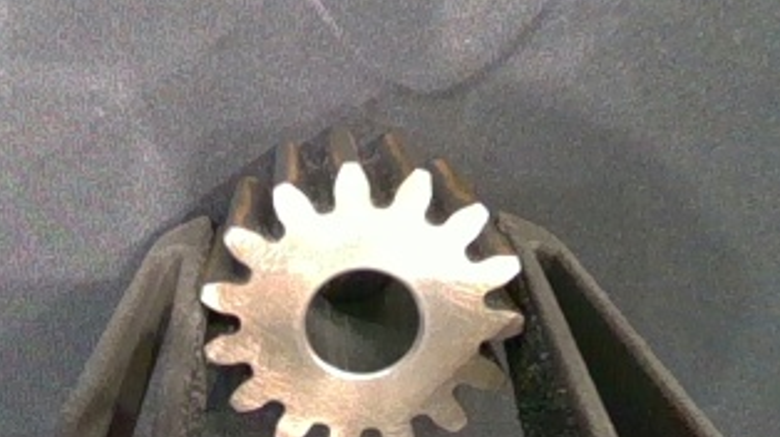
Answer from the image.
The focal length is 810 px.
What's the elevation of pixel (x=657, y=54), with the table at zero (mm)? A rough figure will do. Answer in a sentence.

Pixel (x=657, y=54) is 0 millimetres above the table.

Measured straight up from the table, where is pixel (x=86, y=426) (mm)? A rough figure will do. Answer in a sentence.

Measured up from the table, pixel (x=86, y=426) is at 45 millimetres.

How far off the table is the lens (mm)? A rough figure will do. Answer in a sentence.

The camera is 116 millimetres above the table.

